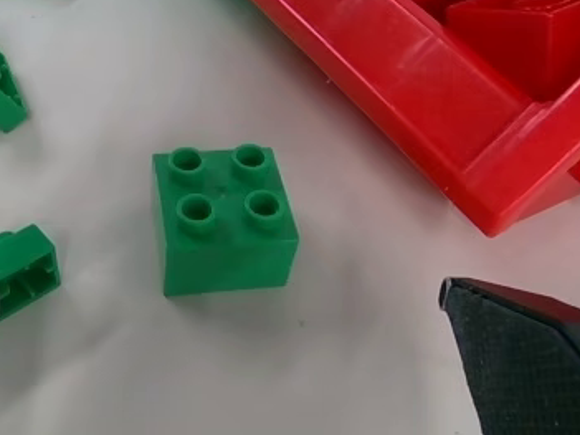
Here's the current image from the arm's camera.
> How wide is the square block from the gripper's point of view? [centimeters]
3.0 centimetres
